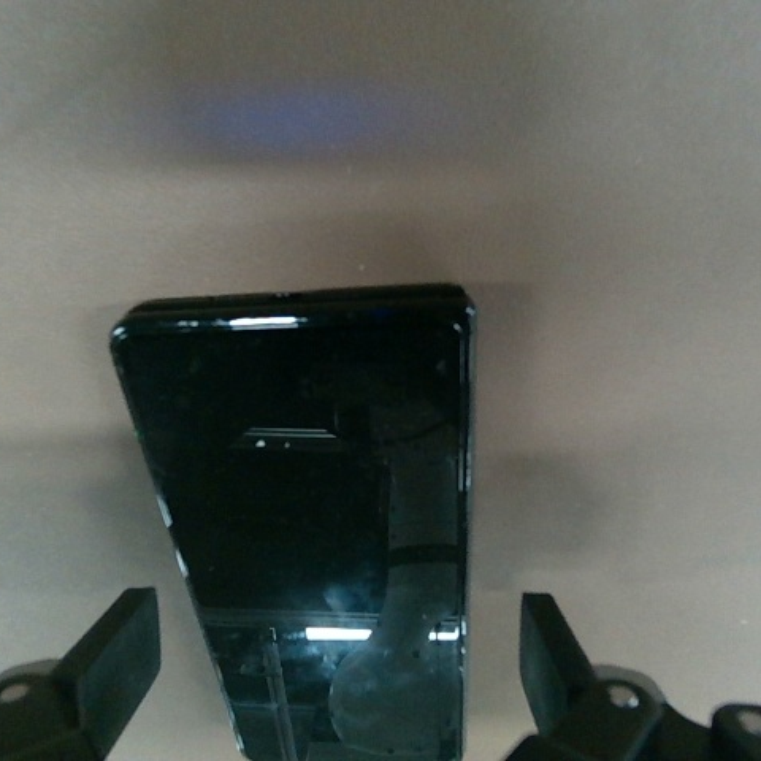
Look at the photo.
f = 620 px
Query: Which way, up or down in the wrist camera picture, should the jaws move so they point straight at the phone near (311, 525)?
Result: up
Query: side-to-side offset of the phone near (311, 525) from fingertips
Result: left: 6 millimetres
